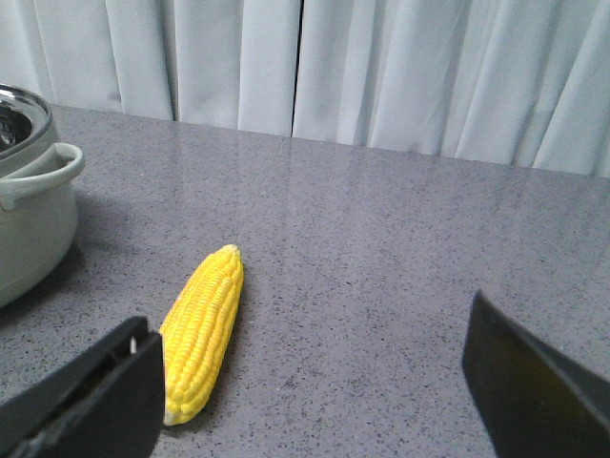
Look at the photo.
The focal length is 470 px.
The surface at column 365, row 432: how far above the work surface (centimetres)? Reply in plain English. It's 0.0cm up.
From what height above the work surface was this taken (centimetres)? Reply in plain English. The camera is at 28.9cm.
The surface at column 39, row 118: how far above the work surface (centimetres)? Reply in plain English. It's 13.7cm up.
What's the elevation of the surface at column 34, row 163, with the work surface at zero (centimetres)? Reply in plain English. Its height is 12.1cm.
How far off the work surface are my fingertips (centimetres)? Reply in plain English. The tips are 20.1cm up.
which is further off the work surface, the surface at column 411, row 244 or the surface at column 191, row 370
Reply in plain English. The surface at column 191, row 370 is higher.
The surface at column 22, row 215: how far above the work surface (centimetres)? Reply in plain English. Its height is 8.7cm.
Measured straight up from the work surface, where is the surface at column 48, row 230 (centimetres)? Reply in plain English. Its height is 6.1cm.
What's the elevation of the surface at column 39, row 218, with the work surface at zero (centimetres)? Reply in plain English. Its height is 7.8cm.
